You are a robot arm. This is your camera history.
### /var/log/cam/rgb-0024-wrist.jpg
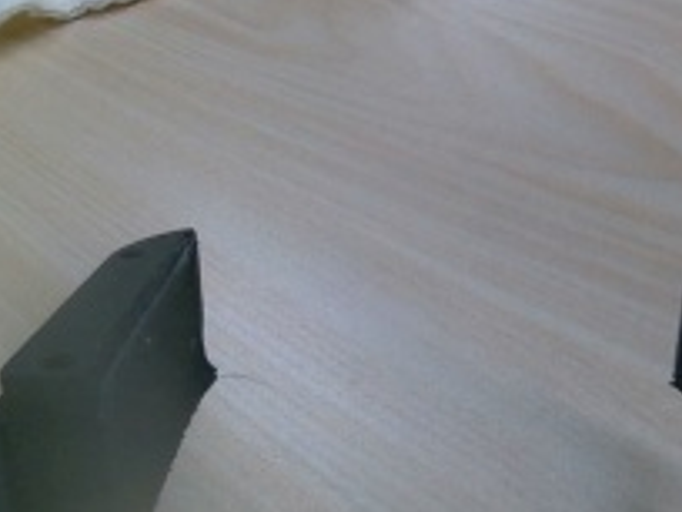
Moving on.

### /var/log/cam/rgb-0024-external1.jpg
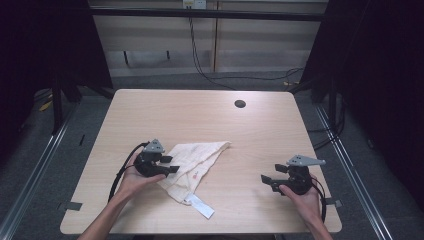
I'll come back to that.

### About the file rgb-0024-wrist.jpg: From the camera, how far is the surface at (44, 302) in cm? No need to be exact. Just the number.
17

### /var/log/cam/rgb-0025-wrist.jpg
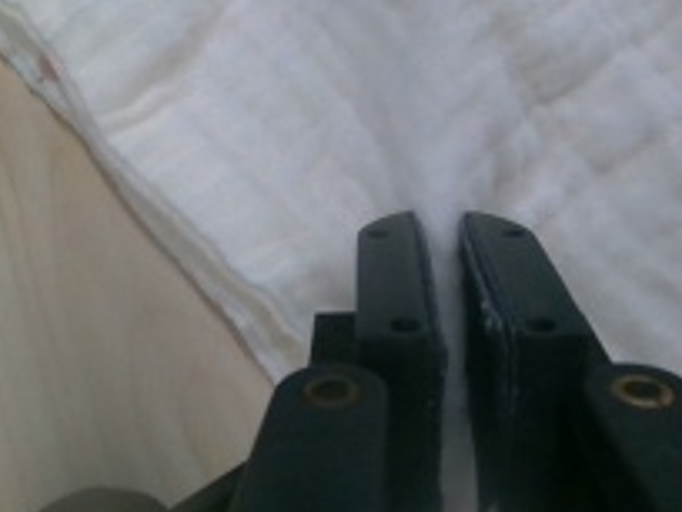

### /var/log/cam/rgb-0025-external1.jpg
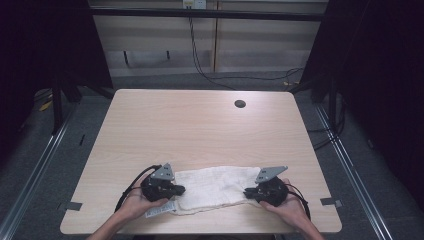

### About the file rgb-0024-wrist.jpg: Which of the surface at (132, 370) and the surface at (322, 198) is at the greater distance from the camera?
surface at (322, 198)

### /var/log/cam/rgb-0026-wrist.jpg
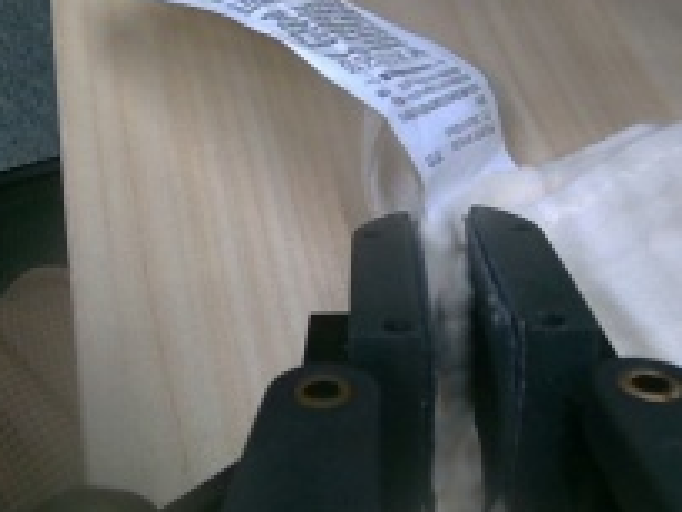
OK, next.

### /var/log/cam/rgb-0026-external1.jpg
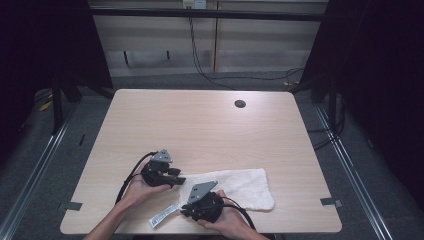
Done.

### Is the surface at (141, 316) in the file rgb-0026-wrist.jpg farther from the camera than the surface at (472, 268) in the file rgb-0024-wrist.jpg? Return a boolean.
false

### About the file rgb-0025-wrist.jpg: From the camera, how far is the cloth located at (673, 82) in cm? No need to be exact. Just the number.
12

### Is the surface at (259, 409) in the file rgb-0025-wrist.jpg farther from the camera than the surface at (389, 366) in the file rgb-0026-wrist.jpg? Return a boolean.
true

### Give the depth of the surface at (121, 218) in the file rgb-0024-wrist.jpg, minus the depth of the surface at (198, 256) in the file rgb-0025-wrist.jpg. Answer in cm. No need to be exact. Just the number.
7

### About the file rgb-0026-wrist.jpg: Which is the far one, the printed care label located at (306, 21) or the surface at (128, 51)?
surface at (128, 51)

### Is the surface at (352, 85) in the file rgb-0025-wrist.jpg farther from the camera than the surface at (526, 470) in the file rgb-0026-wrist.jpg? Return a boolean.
true

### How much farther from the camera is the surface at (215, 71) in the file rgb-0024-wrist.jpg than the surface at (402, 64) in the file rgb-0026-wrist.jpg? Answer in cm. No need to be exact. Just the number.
9

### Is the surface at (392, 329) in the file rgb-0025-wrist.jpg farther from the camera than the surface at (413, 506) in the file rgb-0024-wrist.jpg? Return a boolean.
false

